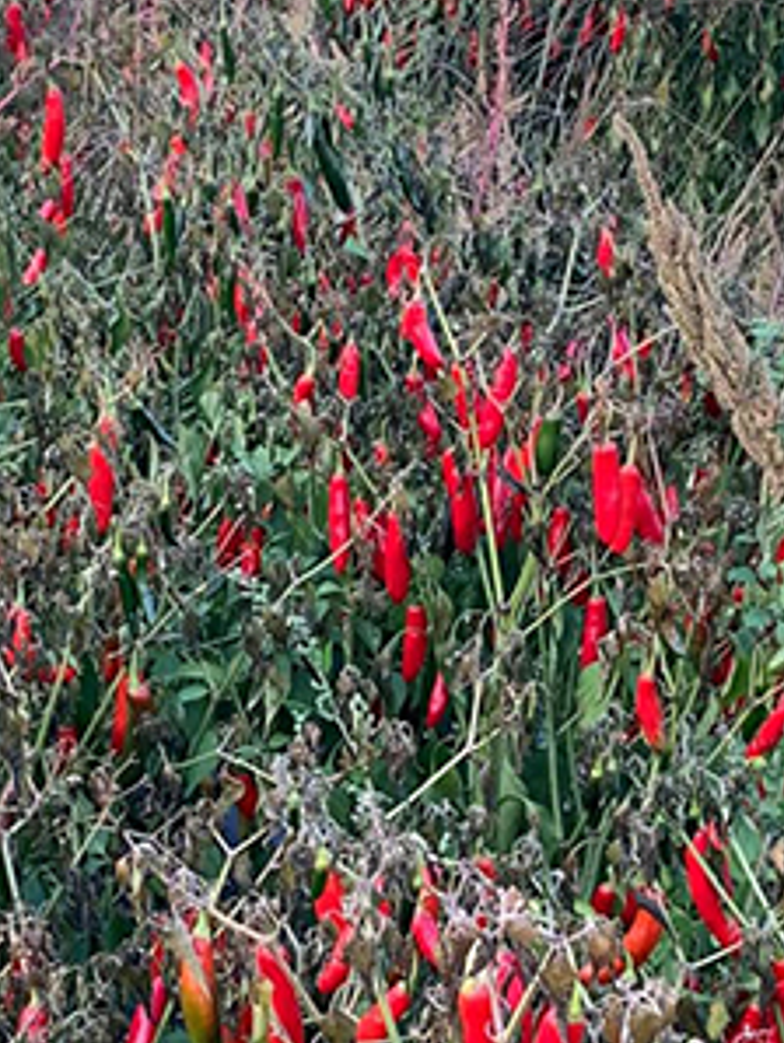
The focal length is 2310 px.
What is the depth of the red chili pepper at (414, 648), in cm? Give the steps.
Edges: (418, 604), (410, 682)
Actual size ≈ 7.7 cm
Apparent size = √((418 − 410)² + (682 − 604)²) = 78 px
Depth = focal length × actual size / apparent size = 2310 × 7.7 / 78 = 228.0 cm
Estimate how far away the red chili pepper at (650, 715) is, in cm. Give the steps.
Edges: (649, 673), (649, 745)
Actual size ≈ 6.5 cm
Apparent size = 745 − 673 = 72 px
Depth = focal length × actual size / apparent size = 2310 × 6.5 / 72 = 208.5 cm
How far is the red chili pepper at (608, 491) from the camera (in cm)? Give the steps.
Edges: (606, 444), (607, 549)
Actual size ≈ 9.6 cm
Apparent size = √((607 − 606)² + (549 − 444)²) = 105 px
Depth = focal length × actual size / apparent size = 2310 × 9.6 / 105 = 211.2 cm
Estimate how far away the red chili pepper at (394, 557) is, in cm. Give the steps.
Edges: (394, 513), (397, 603)
Actual size ≈ 8.8 cm
Apparent size = √((397 − 394)² + (603 − 513)²) = 90 px
Depth = focal length × actual size / apparent size = 2310 × 8.8 / 90 = 225.9 cm
